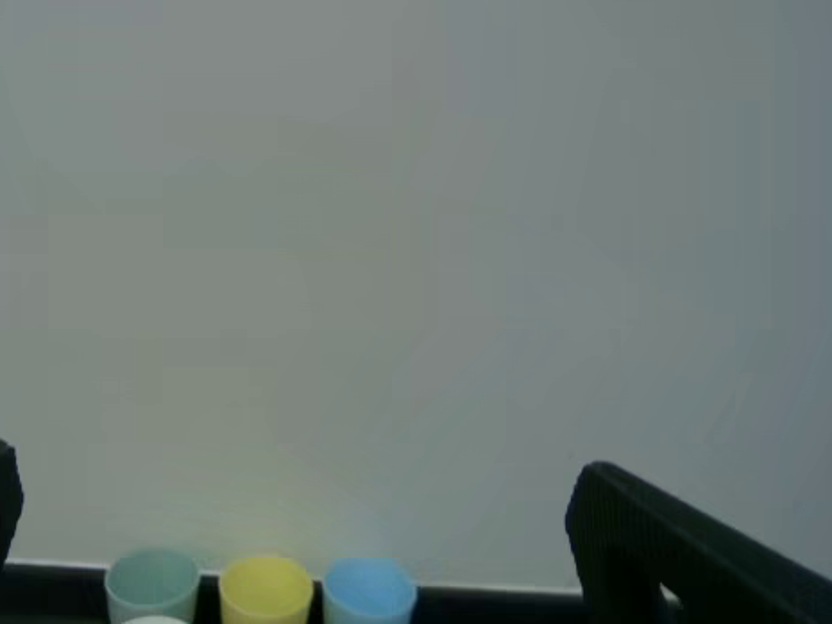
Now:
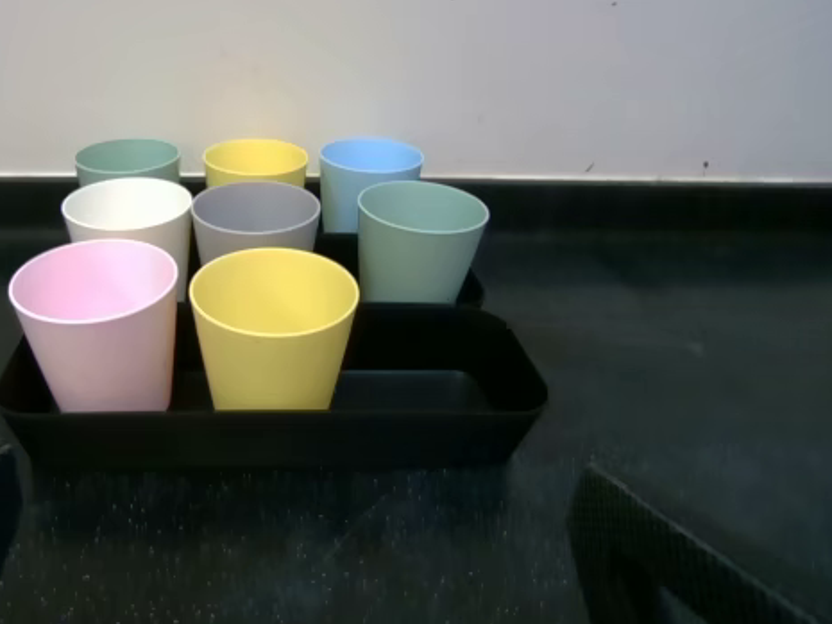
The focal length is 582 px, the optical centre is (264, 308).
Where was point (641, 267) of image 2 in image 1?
out of view
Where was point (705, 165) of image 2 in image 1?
hidden
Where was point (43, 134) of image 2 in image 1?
[79, 540]
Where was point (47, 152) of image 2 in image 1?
[80, 554]
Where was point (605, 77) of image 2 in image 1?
hidden
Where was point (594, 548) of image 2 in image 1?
on the gripper
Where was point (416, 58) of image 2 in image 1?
[407, 494]
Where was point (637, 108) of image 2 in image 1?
hidden
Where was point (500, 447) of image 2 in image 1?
out of view
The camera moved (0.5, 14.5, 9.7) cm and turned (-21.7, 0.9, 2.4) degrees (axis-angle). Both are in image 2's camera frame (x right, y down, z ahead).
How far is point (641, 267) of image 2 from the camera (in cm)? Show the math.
In image 1: out of view, so can't triangulate
Depth ~ 46.4 cm
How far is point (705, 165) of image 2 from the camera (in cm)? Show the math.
In image 1: hidden, so can't triangulate
Depth ~ 48.2 cm
